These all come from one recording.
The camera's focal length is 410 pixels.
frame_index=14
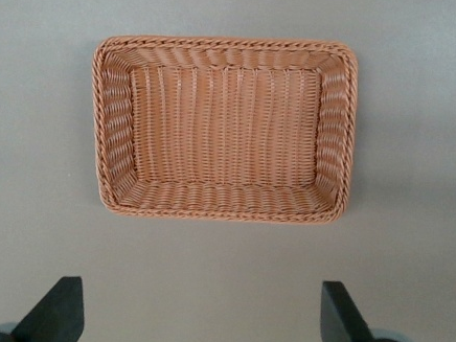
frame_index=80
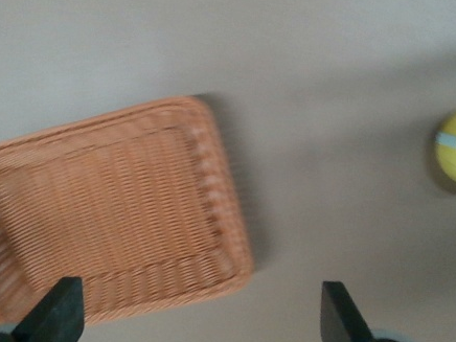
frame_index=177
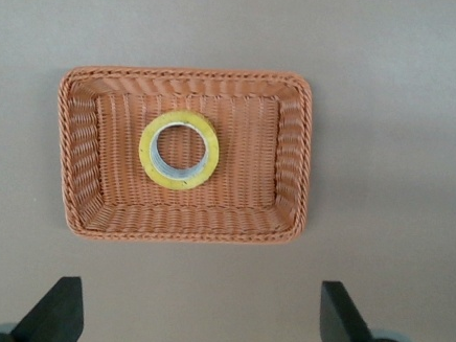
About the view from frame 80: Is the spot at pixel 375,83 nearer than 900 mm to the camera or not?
Yes
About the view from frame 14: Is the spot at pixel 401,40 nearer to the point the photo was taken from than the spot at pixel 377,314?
Yes
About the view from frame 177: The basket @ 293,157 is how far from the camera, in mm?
588
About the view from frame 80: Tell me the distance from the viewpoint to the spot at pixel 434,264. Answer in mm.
548
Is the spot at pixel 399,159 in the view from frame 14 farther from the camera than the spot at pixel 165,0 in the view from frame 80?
Yes
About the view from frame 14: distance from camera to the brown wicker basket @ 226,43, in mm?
509
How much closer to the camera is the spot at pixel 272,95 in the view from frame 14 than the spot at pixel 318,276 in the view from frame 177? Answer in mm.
99
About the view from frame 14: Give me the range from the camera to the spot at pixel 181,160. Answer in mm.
610
